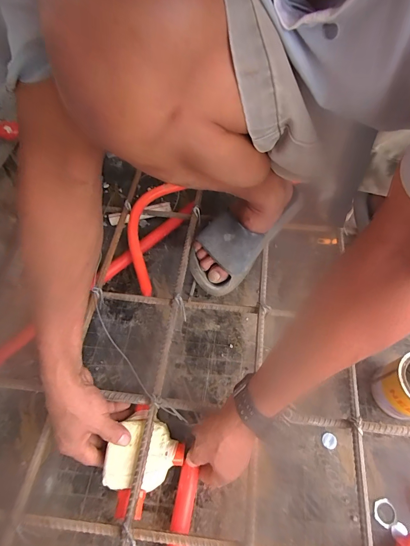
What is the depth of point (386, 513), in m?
0.422
